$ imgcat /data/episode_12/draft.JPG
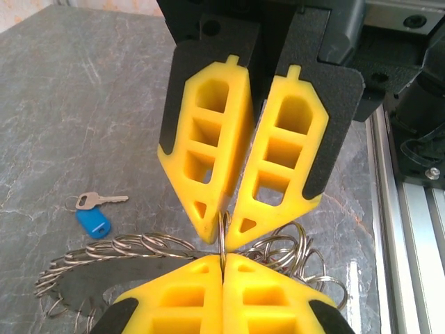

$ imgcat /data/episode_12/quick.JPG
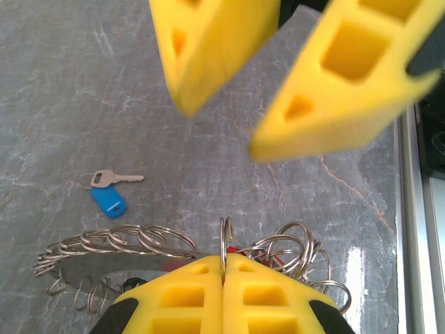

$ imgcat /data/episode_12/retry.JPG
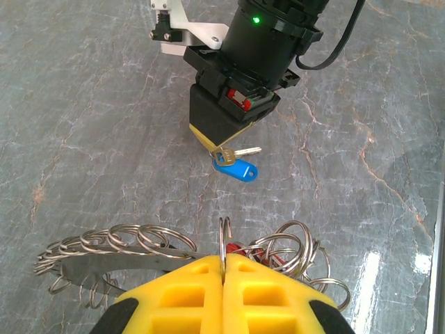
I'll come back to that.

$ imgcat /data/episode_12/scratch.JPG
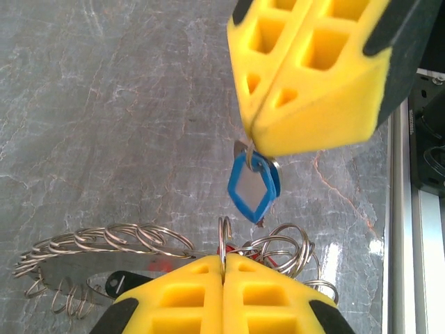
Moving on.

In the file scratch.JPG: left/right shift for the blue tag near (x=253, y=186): 1.1 centimeters to the right
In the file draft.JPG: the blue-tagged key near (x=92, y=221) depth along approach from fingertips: 15.2 centimeters
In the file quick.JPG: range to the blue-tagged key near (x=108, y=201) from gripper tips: 20.7 centimeters
